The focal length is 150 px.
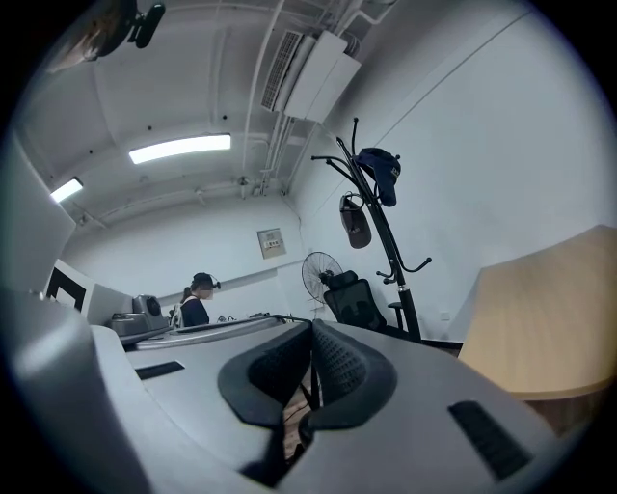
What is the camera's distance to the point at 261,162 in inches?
98.76

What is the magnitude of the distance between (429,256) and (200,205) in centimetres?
397.1

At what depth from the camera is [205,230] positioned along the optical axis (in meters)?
2.60

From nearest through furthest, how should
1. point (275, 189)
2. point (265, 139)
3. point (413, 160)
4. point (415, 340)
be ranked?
1. point (415, 340)
2. point (413, 160)
3. point (265, 139)
4. point (275, 189)

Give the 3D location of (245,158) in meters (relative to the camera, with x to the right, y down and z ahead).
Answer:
(-1.102, -1.537, 2.127)

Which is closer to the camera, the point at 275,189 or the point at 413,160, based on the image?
the point at 413,160

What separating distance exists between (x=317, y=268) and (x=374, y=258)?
0.95 meters

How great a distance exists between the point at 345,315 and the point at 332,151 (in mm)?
2302

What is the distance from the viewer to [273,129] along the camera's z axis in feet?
6.53

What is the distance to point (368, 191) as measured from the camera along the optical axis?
0.62 meters

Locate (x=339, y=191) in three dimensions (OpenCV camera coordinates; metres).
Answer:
(0.443, -0.871, 2.093)

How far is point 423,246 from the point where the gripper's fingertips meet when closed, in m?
1.58

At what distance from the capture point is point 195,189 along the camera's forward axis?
2.27 meters

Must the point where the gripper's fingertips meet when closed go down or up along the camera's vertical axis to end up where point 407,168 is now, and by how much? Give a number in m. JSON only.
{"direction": "up", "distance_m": 0.852}

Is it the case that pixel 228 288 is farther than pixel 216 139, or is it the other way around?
pixel 228 288

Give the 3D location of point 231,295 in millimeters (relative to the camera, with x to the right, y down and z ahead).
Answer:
(-1505, 890, 2539)

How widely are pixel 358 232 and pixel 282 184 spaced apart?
2.93 m

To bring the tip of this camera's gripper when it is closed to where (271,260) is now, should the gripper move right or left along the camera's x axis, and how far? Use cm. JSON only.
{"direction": "left", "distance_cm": 79.6}

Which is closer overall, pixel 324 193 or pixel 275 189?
pixel 324 193

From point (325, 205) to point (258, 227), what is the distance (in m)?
1.50

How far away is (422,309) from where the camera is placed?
4.309 ft

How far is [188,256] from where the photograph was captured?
236.8 cm

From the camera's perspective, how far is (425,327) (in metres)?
1.29

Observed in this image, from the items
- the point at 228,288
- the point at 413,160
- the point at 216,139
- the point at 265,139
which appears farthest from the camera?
the point at 228,288

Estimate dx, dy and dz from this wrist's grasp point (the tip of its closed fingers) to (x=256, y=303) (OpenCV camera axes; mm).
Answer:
(-1041, 1008, 2569)

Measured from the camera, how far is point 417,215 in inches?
47.82

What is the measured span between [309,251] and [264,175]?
6.153ft
